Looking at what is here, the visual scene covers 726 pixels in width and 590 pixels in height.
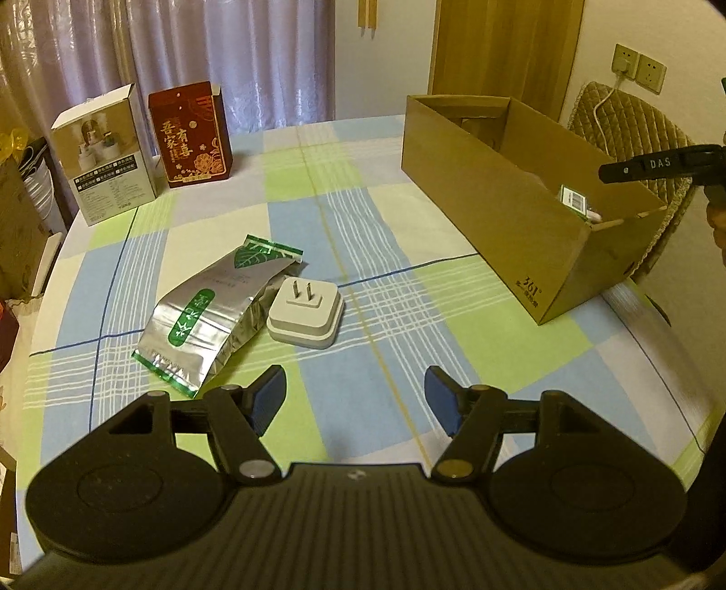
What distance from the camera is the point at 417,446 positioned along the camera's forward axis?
23.9cm

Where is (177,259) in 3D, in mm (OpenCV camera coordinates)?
(-219, -36, 373)

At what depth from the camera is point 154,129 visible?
402 mm

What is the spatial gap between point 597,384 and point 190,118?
0.608 metres

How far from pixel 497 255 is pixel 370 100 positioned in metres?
0.894

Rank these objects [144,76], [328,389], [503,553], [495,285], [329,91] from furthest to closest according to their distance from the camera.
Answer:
[329,91] > [144,76] > [495,285] > [328,389] > [503,553]

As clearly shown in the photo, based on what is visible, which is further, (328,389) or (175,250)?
(175,250)

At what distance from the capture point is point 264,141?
593 millimetres

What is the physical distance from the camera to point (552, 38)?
2.019ft

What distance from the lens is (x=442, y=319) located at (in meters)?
0.325

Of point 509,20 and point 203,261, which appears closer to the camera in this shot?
point 203,261

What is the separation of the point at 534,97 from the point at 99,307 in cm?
108.5

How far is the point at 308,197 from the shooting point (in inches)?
18.17

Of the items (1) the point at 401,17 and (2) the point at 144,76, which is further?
(2) the point at 144,76

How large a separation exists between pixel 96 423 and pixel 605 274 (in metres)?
0.548

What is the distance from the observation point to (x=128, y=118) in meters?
0.350

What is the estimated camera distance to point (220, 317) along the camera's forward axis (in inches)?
10.72

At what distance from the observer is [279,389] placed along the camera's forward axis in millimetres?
126

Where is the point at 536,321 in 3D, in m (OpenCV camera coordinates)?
(0.189, 0.033, 0.319)

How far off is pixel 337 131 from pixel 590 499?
0.685m

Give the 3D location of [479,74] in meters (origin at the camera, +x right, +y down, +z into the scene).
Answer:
(0.301, -0.526, 0.668)

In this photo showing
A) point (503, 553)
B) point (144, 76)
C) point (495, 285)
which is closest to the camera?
point (503, 553)

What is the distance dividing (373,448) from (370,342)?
10.0 cm
